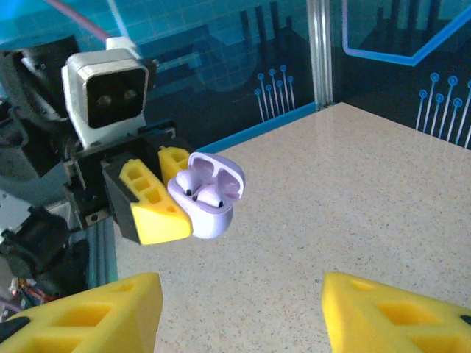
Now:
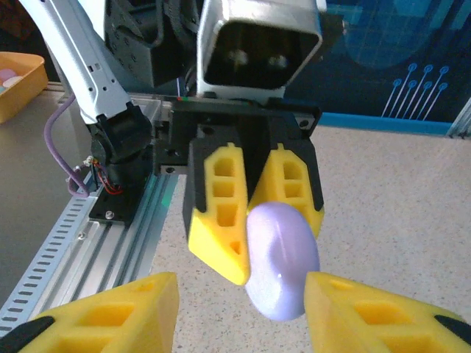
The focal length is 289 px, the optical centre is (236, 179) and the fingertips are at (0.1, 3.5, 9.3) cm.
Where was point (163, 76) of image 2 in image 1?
[43, 164]
